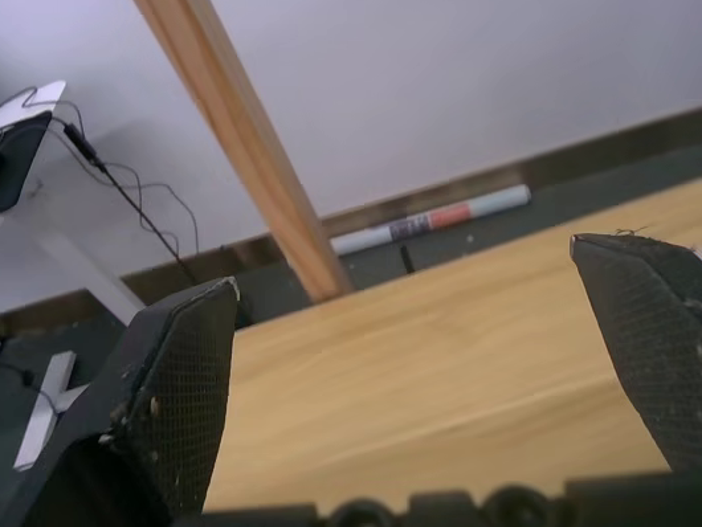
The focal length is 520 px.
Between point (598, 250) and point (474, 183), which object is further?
point (474, 183)

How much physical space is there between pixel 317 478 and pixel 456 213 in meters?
1.030

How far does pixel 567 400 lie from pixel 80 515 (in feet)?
0.767

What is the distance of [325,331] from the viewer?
1.085ft

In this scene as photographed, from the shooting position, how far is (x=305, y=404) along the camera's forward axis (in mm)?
300

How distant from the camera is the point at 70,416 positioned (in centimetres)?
7.3

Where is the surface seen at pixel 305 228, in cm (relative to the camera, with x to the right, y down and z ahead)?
(-2.7, -2.1, 31.7)

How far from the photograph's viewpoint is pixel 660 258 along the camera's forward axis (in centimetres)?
7.9

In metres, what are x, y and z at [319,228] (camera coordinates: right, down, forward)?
(-0.020, -0.024, 0.350)

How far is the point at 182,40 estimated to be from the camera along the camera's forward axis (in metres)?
0.241

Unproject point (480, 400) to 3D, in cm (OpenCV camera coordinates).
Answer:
(6.7, 7.0, 26.7)

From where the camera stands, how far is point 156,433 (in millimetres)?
76

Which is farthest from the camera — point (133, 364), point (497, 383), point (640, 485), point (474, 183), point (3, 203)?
point (474, 183)

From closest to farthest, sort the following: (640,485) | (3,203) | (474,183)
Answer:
(640,485) → (3,203) → (474,183)

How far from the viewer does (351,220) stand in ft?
4.152

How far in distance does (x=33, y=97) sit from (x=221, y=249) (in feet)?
1.728

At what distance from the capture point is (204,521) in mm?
58

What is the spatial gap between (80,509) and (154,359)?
0.021 m

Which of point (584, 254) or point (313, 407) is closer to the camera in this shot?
point (584, 254)

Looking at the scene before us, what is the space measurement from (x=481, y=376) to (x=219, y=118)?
19.1 cm

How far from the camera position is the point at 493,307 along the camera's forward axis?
0.303 metres

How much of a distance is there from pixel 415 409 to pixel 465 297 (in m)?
0.077

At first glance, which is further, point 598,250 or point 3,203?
point 3,203
